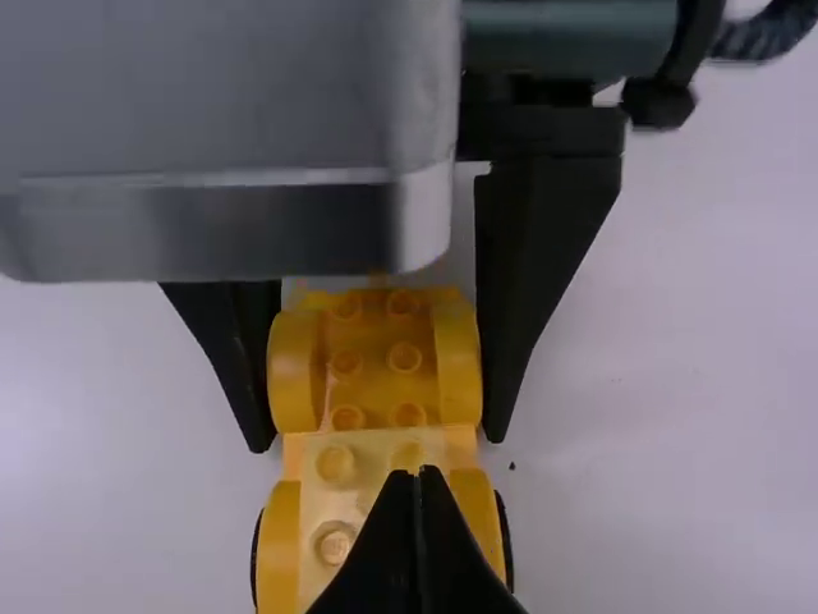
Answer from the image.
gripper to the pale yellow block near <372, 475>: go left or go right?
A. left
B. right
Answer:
A
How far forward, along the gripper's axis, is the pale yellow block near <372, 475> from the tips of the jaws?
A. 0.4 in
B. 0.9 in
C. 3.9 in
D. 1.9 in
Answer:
B
